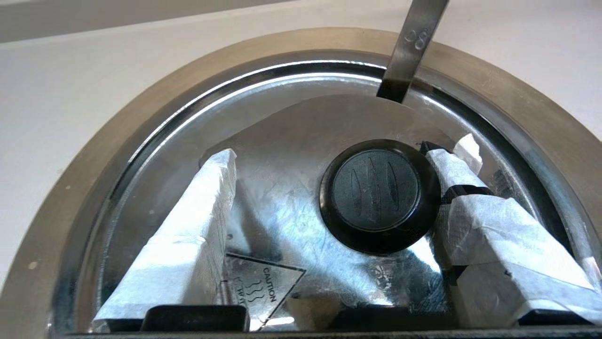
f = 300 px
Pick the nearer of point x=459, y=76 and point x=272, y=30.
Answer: Point x=459, y=76, I think.
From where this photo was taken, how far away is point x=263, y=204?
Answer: I'd estimate 13.1 centimeters.
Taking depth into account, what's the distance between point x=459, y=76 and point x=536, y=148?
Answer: I'd say 5.5 centimeters.
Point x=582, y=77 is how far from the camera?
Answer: Its depth is about 16.8 centimeters.
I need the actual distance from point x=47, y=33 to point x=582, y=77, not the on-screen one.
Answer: Close to 36.1 centimeters.
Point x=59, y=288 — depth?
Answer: Somewhere near 13.1 centimeters.
